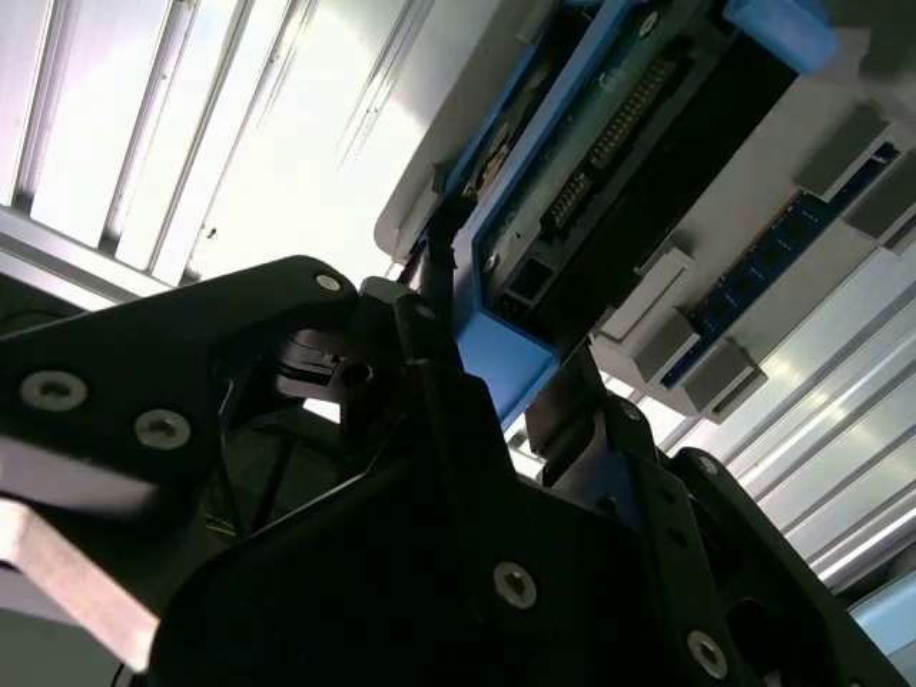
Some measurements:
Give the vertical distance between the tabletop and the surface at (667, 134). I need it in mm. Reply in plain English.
Its height is 159 millimetres.

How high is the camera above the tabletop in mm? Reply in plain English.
It's 259 millimetres up.

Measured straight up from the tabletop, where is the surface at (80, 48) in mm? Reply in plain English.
Its height is 0 millimetres.

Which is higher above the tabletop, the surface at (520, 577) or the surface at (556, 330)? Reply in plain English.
It's the surface at (520, 577).

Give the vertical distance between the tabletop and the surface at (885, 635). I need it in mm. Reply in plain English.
Its height is 33 millimetres.

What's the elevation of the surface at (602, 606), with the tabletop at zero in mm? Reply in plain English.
Its height is 213 millimetres.

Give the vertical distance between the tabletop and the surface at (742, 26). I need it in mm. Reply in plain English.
It's 162 millimetres up.

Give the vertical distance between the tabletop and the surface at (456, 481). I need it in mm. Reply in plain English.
Its height is 205 millimetres.

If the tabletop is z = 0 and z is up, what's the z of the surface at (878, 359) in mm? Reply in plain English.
Its height is 0 millimetres.

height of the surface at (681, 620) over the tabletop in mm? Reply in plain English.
Its height is 217 millimetres.

